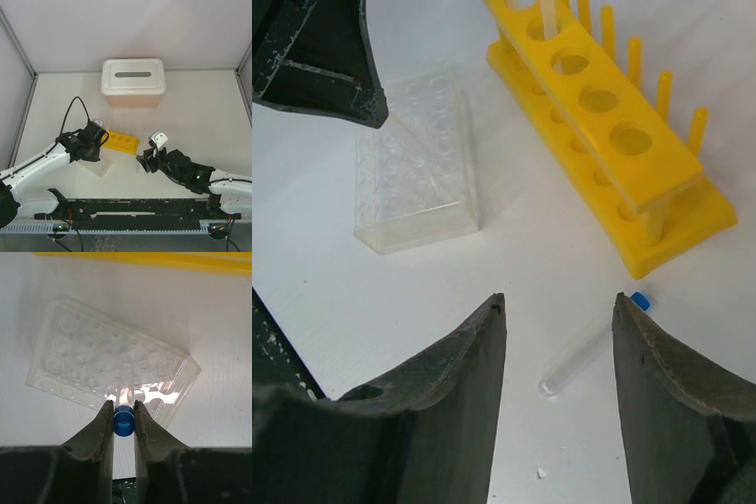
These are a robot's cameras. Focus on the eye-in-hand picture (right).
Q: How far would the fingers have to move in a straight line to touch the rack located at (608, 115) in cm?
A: about 12.5 cm
